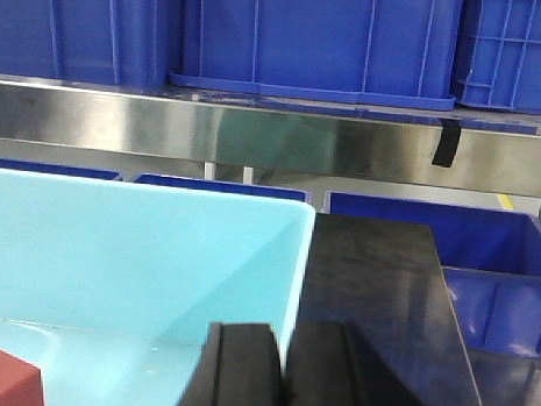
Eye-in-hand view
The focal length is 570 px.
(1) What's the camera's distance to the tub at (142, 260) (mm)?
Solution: 339
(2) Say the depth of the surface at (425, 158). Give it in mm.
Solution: 530
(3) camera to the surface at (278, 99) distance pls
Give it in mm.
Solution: 669
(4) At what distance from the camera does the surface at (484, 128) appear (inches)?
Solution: 20.5
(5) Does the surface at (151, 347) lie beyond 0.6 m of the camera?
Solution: No.
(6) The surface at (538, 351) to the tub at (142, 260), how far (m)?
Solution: 0.939
